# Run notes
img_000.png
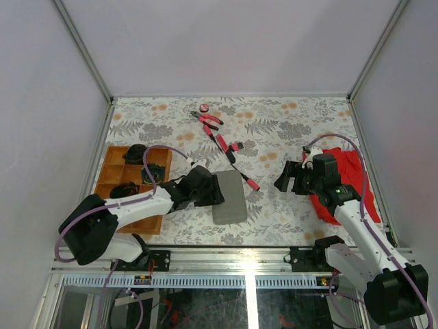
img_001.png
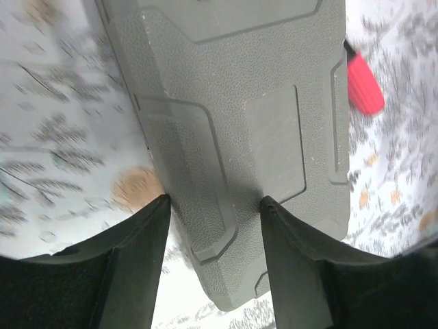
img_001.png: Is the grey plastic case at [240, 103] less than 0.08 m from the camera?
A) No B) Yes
A)

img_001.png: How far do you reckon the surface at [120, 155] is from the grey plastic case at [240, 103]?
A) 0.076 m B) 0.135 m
A)

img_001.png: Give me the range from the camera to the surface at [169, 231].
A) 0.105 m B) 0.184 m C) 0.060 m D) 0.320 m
B)

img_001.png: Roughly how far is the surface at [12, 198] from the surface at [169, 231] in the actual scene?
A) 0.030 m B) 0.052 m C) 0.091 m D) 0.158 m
C)

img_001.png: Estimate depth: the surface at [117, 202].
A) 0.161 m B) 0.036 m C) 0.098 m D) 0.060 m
A)

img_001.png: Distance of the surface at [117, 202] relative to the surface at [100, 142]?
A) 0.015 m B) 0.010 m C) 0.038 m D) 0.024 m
C)

